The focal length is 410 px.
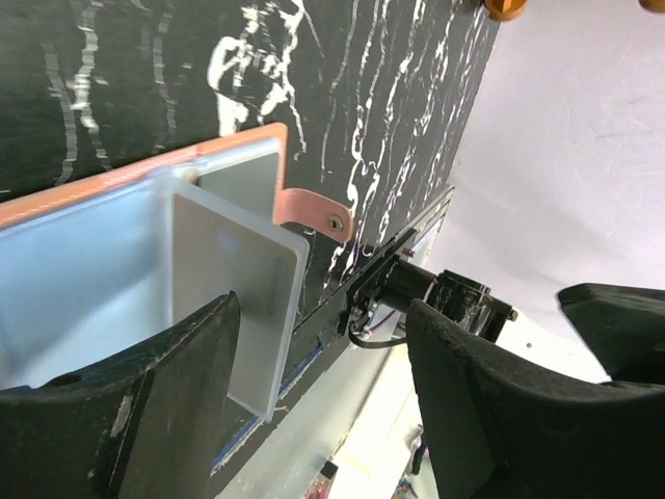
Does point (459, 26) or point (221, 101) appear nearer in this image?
point (221, 101)

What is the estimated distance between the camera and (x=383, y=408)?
89.5 cm

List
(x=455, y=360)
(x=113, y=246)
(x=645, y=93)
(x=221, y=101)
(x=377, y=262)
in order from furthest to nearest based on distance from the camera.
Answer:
(x=645, y=93)
(x=377, y=262)
(x=221, y=101)
(x=113, y=246)
(x=455, y=360)

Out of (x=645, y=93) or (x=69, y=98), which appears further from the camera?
(x=645, y=93)

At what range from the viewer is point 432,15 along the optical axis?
0.32 m

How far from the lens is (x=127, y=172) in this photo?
13.3 centimetres

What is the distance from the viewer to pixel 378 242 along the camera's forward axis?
0.46m

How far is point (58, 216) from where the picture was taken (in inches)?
4.52

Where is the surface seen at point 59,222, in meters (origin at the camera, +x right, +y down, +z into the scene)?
(-0.076, -0.008, 0.116)

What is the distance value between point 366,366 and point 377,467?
0.28 meters

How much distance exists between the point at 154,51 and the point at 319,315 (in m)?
0.29

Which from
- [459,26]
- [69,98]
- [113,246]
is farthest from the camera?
[459,26]

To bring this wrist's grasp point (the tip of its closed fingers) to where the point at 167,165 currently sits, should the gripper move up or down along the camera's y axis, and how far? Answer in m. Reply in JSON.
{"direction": "up", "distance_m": 0.050}

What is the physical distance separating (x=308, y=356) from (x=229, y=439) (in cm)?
11.6

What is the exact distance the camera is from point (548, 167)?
24.92 inches

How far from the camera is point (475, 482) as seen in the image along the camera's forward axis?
7.8cm

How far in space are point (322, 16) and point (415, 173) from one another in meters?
0.30

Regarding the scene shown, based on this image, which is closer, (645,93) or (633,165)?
(645,93)

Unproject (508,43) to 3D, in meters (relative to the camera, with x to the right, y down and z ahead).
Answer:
(0.268, -0.306, 0.589)

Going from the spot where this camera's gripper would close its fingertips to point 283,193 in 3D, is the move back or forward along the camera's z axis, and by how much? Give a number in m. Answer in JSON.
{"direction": "forward", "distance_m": 0.078}

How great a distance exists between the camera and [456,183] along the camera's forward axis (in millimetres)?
717

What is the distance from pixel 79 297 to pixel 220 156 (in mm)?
74

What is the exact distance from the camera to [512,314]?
0.44m

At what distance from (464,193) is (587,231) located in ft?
0.66

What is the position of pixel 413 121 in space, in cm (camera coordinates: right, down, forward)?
(8.3, -12.4, 38.5)

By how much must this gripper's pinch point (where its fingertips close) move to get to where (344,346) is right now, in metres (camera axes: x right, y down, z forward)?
(0.026, 0.100, 0.365)

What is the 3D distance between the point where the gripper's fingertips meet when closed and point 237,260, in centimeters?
3.4
